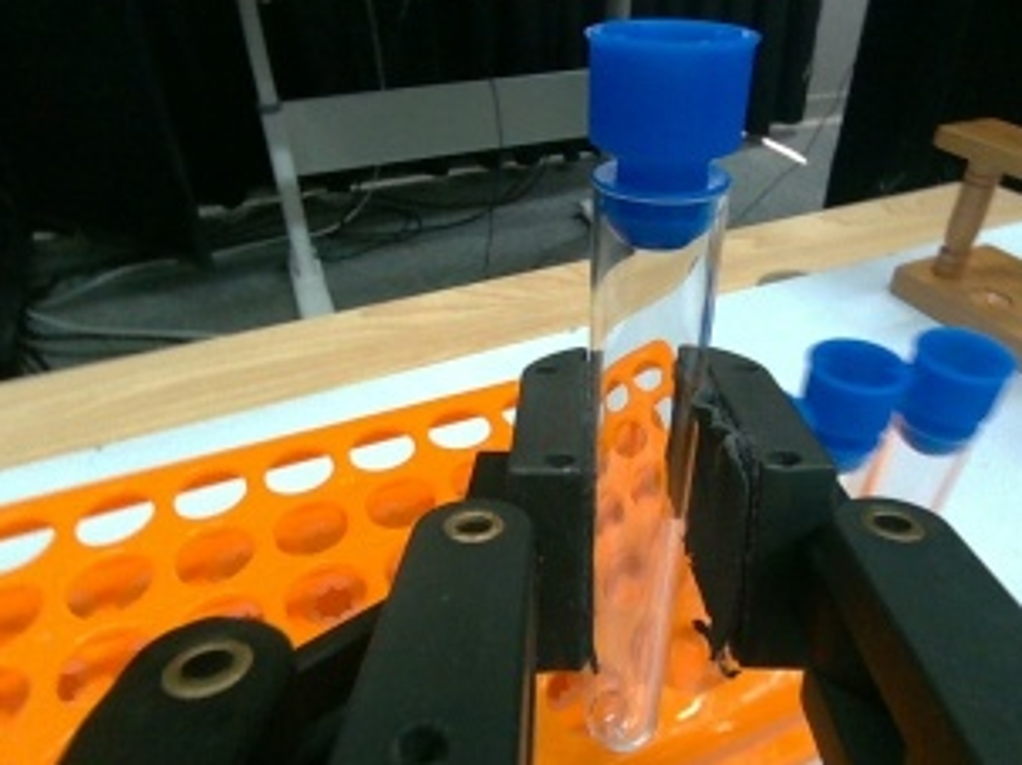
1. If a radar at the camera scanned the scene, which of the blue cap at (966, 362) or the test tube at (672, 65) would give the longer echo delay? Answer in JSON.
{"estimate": "the blue cap"}
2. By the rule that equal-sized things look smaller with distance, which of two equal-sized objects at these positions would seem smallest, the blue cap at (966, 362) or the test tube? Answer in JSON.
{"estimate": "the blue cap"}
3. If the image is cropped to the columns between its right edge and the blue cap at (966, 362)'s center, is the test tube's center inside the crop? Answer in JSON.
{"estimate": "no"}
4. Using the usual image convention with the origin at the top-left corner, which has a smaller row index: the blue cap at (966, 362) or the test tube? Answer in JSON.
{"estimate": "the test tube"}
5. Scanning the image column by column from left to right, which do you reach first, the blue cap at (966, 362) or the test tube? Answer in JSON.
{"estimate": "the test tube"}
